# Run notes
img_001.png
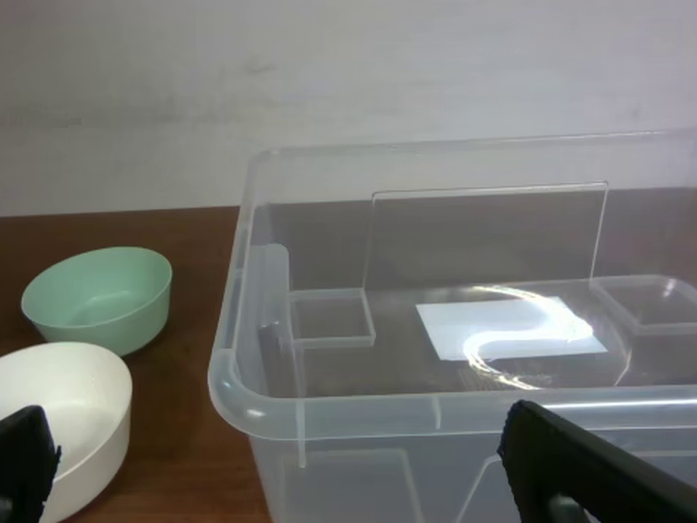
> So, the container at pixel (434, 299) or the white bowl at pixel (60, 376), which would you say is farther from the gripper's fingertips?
container
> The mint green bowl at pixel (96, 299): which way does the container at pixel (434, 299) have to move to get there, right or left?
left
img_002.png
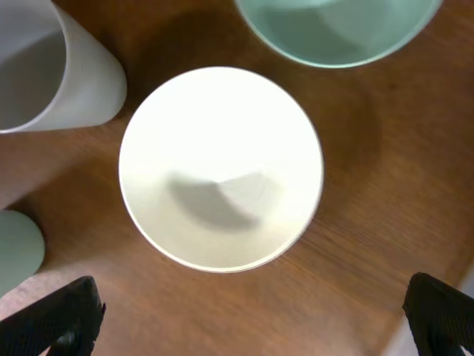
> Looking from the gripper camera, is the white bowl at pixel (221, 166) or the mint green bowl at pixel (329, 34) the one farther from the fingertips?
mint green bowl
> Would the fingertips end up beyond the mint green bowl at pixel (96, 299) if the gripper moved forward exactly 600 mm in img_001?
Yes.
